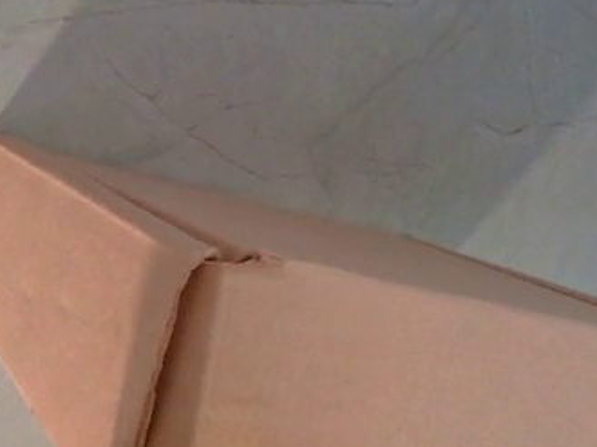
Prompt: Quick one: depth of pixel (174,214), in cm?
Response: 11.6 centimeters.

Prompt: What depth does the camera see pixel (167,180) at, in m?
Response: 0.189 meters.

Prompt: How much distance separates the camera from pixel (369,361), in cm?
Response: 10.2 centimeters.

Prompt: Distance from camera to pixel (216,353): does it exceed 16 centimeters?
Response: Nope.

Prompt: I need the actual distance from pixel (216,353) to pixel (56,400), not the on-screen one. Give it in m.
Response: 0.037 meters.

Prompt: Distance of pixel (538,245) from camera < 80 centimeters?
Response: Yep.

